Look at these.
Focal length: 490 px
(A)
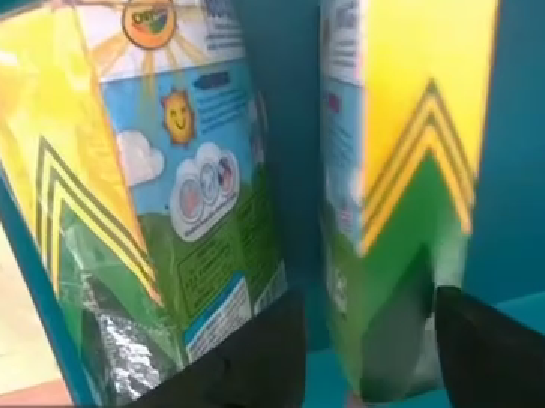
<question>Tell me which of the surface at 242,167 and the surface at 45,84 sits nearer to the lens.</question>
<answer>The surface at 45,84.</answer>
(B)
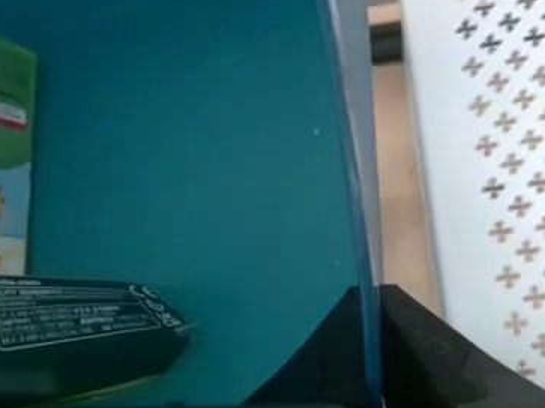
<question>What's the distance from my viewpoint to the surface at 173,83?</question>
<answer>About 17.8 centimetres.</answer>
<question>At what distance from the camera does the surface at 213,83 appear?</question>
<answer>About 16.9 centimetres.</answer>
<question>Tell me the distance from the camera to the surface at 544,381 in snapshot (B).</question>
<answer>About 14.6 centimetres.</answer>
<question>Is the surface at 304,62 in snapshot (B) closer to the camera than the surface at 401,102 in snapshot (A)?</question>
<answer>Nope.</answer>
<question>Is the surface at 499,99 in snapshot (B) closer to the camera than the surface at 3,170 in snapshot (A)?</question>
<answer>Nope.</answer>
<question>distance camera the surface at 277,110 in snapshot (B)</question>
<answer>About 15.5 centimetres.</answer>
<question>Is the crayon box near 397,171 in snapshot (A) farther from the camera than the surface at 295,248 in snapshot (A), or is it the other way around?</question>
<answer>The surface at 295,248 in snapshot (A).</answer>
